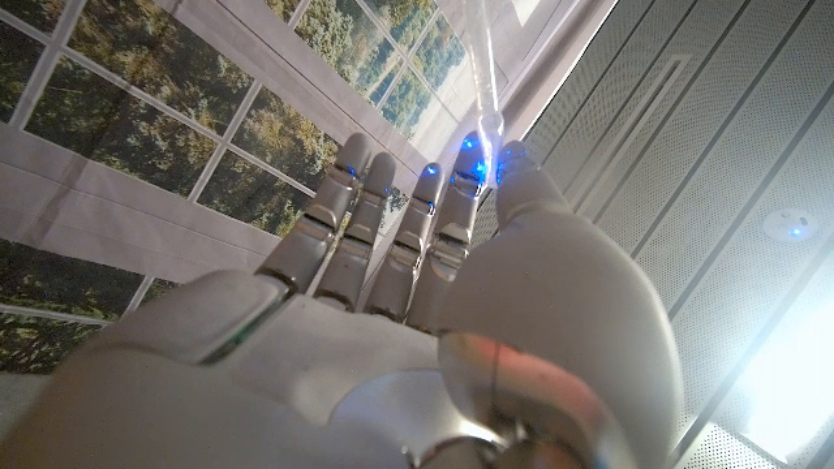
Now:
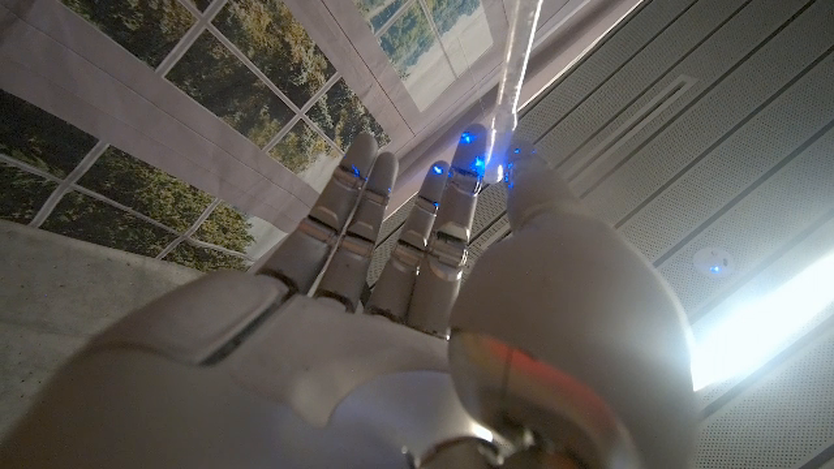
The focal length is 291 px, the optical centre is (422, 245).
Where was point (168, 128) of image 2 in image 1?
[204, 247]
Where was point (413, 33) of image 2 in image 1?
[410, 96]
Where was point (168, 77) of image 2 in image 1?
[199, 201]
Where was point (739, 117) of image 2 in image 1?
[753, 74]
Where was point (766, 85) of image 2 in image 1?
[769, 35]
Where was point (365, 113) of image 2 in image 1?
hidden
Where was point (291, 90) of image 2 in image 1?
[309, 180]
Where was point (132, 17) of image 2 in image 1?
[164, 159]
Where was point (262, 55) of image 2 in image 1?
[279, 156]
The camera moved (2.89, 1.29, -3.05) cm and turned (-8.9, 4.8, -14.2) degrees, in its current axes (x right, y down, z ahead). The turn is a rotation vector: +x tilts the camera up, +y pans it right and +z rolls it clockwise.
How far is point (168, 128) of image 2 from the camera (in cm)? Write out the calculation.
In image 1: (204, 247)
Lens distortion: small, but non-square pixels can throw off triangulation
Depth by eye ≈ 54.2 cm
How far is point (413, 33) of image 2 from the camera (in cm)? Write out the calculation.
In image 1: (410, 96)
Lens distortion: small, but non-square pixels can throw off triangulation
Depth by eye ≈ 61.9 cm
